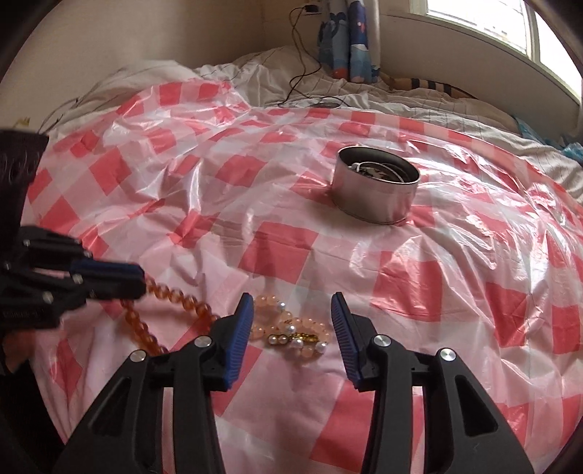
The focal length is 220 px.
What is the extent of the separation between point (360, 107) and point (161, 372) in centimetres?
74.3

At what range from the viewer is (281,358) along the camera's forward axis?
0.128 metres

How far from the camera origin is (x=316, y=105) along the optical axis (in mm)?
559

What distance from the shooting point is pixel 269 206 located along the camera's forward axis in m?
0.230

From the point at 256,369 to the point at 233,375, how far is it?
6.0 cm

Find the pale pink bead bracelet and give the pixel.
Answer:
[292,330]

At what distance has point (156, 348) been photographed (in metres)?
0.118

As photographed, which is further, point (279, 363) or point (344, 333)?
point (279, 363)

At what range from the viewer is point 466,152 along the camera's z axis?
0.315 metres

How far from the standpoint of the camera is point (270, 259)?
7.28 inches

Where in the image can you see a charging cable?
[307,71]

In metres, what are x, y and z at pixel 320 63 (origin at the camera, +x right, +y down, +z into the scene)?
(0.110, -0.725, 0.677)

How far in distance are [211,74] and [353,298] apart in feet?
2.193

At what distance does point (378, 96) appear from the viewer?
0.637 metres

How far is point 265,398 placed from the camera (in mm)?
108

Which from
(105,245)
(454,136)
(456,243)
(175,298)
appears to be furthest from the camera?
(454,136)

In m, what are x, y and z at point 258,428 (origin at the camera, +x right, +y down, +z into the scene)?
(-0.019, 0.102, 0.093)

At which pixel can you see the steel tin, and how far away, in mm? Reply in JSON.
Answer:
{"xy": [375, 193], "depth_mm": 201}

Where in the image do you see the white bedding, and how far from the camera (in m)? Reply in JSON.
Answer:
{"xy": [255, 69], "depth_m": 0.563}

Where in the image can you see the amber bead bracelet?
[171,299]

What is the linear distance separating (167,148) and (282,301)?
0.333 meters

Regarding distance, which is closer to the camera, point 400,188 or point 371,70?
point 400,188
